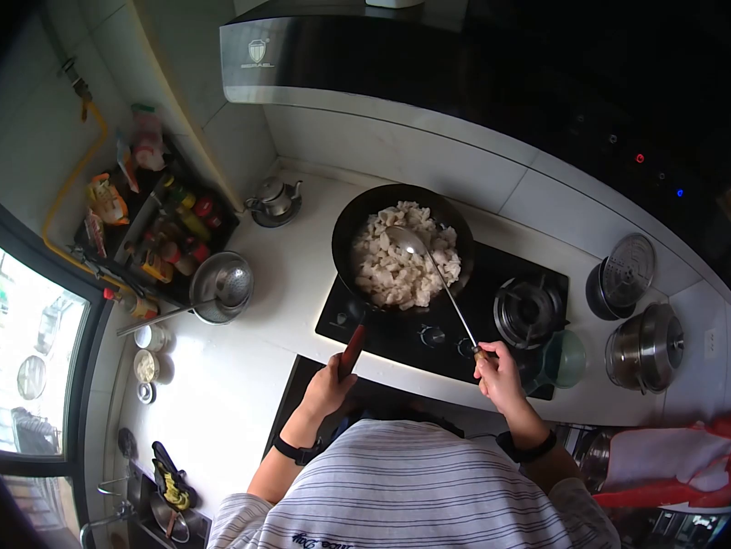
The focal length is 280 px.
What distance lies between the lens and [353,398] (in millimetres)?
1246

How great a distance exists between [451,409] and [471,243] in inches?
35.53

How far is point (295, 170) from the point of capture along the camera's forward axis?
936mm

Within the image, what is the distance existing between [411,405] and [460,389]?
1.896 feet

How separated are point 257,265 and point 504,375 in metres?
0.748

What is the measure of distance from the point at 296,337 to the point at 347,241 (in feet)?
0.987

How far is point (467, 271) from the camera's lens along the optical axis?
63.1 cm

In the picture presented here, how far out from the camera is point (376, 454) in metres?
0.295

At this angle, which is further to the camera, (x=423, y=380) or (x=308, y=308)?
(x=308, y=308)

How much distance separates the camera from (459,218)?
2.205ft

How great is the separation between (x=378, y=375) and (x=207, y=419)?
53.3 cm

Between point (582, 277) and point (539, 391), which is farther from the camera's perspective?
point (582, 277)

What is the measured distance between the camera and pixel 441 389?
0.711 meters

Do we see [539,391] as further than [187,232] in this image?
No

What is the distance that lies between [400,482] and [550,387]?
68.2 cm

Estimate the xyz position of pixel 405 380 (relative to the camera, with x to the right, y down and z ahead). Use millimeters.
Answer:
(106, 288, 720)

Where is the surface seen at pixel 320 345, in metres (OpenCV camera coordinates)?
(-0.123, 0.194, 0.751)

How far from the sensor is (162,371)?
704mm

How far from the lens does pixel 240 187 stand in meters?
0.785

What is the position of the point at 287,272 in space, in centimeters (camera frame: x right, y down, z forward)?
(-24.1, -0.7, 84.9)

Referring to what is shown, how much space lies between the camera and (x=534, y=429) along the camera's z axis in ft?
1.093
